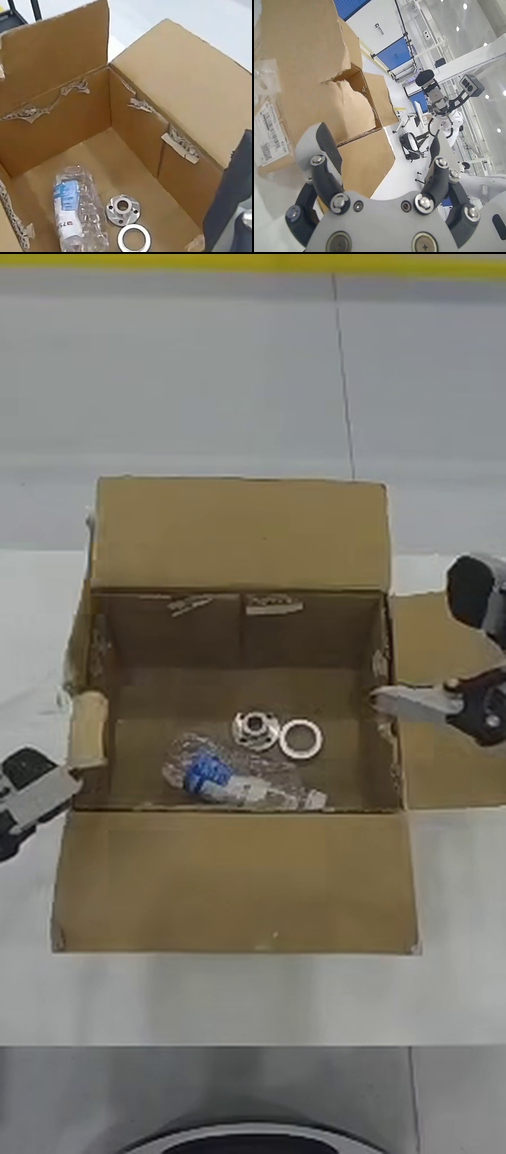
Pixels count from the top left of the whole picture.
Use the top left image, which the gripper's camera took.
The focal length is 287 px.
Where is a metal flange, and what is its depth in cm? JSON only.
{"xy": [123, 209], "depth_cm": 46.0}
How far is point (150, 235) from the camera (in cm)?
43.3
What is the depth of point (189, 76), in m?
0.399
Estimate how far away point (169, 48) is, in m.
0.435
